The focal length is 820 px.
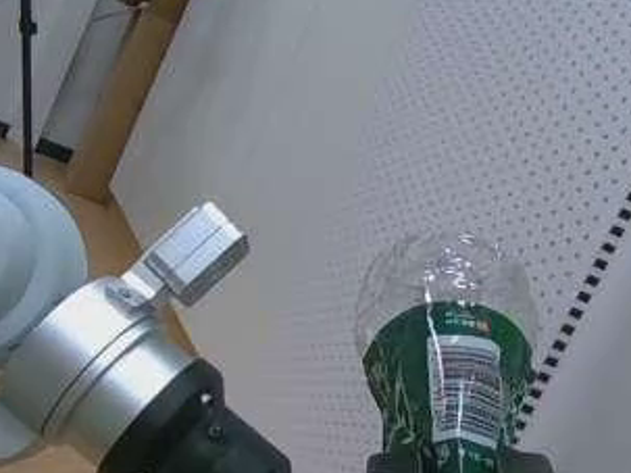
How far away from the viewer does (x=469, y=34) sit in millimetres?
885

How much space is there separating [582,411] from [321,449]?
336 mm

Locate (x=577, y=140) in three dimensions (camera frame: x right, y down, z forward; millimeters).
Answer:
(216, -79, 655)

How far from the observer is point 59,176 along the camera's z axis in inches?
119.22

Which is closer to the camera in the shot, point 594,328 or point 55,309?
point 55,309

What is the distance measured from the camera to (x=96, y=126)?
9.305ft

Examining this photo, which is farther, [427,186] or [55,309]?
[427,186]

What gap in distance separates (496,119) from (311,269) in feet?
1.158

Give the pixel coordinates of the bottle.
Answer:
(450, 342)

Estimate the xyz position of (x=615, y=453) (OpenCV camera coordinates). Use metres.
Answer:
(0.234, 0.169, 0.603)

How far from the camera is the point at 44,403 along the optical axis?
1.116 ft

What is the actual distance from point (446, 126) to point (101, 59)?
2.607 metres

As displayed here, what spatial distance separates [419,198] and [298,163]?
0.409 meters

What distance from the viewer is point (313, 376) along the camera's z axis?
91.3 cm

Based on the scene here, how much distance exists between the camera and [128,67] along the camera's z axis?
2.766 meters

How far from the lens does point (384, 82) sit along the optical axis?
103.4cm

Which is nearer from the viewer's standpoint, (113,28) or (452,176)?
(452,176)

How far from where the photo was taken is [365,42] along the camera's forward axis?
1.196 metres
